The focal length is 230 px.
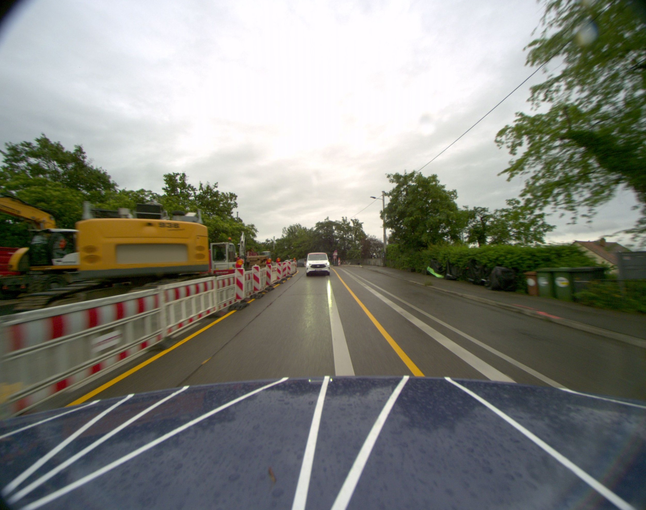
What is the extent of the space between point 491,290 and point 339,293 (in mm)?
6096

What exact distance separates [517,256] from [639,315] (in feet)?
12.4

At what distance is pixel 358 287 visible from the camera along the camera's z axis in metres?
12.2

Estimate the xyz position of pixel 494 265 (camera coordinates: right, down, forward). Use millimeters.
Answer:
(7130, 441, 9564)

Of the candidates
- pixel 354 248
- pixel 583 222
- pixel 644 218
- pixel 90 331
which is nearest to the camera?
pixel 90 331

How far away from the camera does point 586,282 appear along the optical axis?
6329 millimetres

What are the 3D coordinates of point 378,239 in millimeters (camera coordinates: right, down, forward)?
(9437, -2632, 39730)

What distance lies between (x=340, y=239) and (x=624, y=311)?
45.0 m

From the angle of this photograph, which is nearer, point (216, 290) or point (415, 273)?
point (216, 290)

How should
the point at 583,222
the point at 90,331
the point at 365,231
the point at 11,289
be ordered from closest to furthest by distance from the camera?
1. the point at 90,331
2. the point at 583,222
3. the point at 11,289
4. the point at 365,231

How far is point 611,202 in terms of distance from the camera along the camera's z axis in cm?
772

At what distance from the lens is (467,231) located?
17554 mm

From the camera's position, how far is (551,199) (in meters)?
9.33

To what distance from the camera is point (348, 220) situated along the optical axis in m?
49.7

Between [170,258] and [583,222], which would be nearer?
[170,258]

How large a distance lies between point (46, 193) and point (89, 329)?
20779 mm

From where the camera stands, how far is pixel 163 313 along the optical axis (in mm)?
4486

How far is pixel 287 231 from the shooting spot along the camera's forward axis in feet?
242

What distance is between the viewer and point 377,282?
1459 centimetres

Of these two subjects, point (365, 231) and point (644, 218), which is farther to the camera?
point (365, 231)

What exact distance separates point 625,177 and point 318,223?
47.1 m

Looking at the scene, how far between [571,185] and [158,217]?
50.0 feet

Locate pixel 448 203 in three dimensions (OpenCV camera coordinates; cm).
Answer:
(972, -394, 1806)
